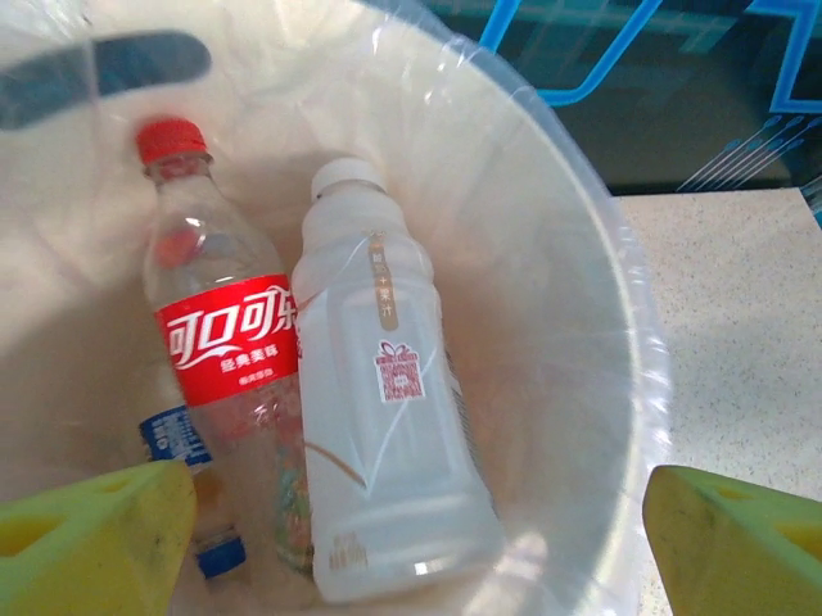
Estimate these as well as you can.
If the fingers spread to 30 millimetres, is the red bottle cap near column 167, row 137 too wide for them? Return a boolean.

false

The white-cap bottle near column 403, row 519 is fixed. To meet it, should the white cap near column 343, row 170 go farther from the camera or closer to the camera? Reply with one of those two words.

closer

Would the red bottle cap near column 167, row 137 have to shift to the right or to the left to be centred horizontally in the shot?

right

